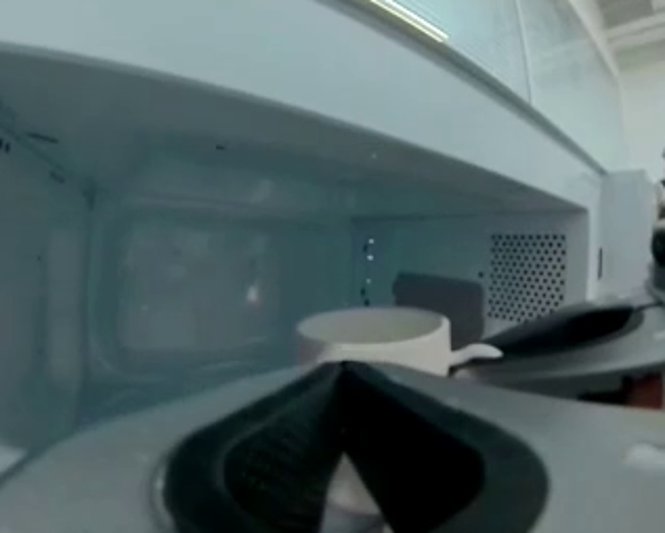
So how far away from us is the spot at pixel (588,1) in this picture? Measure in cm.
183 centimetres
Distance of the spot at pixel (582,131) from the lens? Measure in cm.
138 centimetres
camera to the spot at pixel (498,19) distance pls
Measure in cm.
86 centimetres
